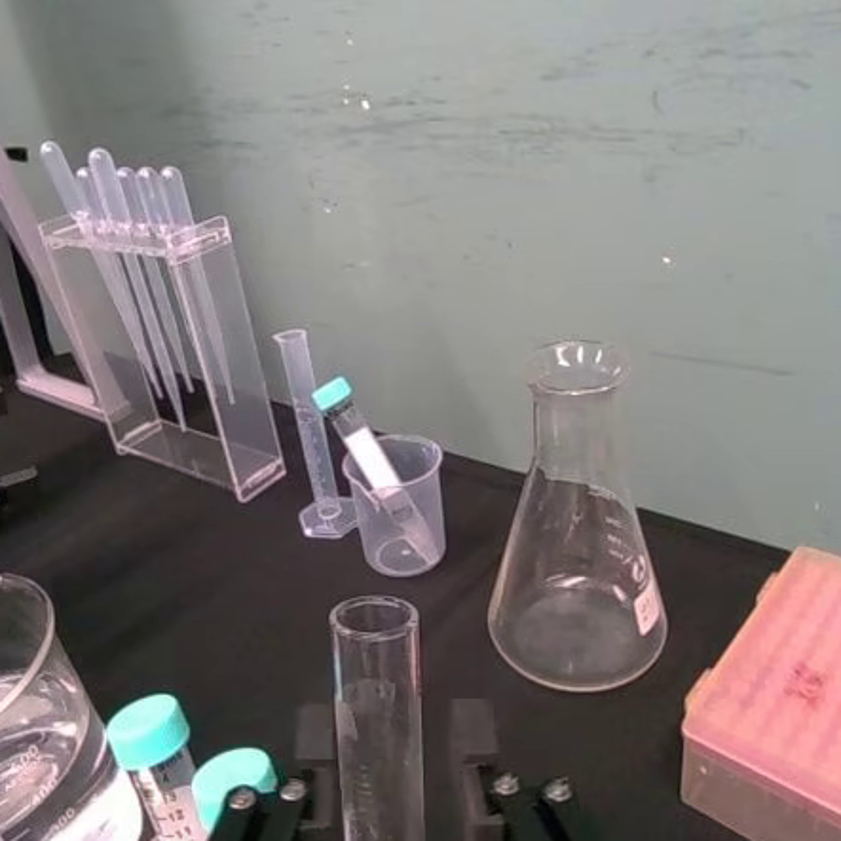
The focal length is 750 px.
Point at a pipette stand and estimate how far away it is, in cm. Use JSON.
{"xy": [192, 257], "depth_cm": 45.4}
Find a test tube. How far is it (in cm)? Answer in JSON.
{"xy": [149, 731], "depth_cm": 20.8}
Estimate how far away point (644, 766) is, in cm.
31.4
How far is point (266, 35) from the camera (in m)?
0.812
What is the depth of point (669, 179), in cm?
60.2
